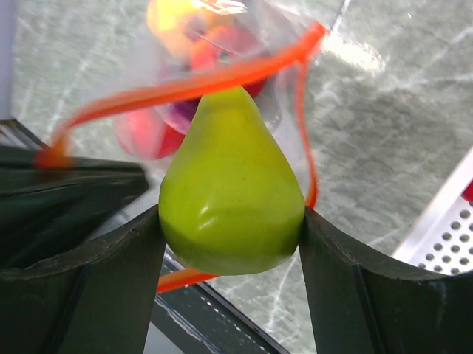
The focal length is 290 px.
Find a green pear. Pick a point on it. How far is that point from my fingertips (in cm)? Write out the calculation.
Where the fingertips would meet: at (231, 211), depth ~ 14.9 cm
Green pear: at (230, 185), depth ~ 11.3 cm
Forward = object depth - fingertip depth = 11.3 - 14.9 = -3.6 cm
Right of the fingertips ~ 0.1 cm
Down from the fingertips ~ -1.5 cm
Distance = sqrt(forward**2 + right**2 + down**2) = sqrt((-3.6)**2 + 0.1**2 + (-1.5)**2) = 3.9 cm
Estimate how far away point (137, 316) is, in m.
0.103
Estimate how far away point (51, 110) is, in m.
0.489
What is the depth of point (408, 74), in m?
0.236
